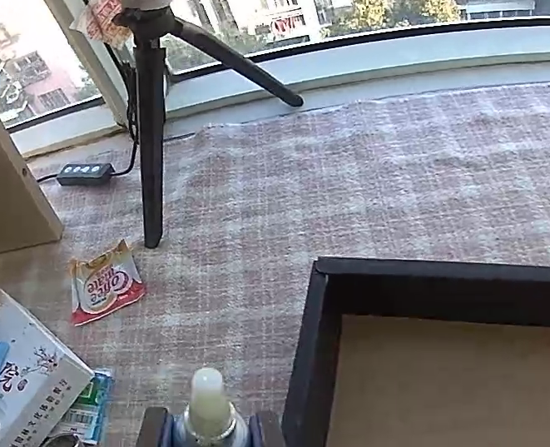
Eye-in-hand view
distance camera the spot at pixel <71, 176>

476 mm.

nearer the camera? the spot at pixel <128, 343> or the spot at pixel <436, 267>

The spot at pixel <436, 267>.

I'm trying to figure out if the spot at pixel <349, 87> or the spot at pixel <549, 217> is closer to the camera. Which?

The spot at pixel <549, 217>.

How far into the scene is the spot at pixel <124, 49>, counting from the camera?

432 mm.

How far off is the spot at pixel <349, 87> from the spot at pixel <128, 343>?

304 mm.

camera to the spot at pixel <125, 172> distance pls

463 mm.

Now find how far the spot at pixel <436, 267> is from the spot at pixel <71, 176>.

356 mm.

